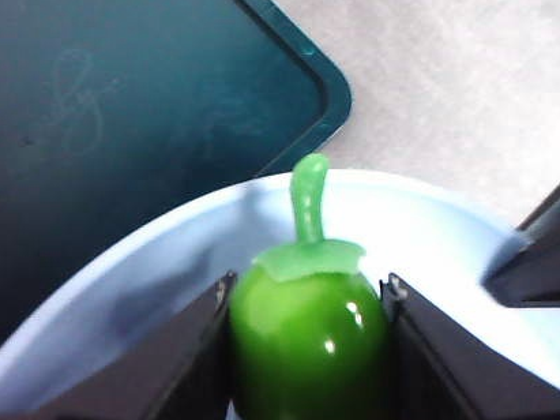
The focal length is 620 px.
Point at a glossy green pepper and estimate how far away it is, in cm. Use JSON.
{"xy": [311, 336], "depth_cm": 10.4}
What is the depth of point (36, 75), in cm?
27.2
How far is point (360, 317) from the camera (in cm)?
10.8
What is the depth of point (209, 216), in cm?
18.4
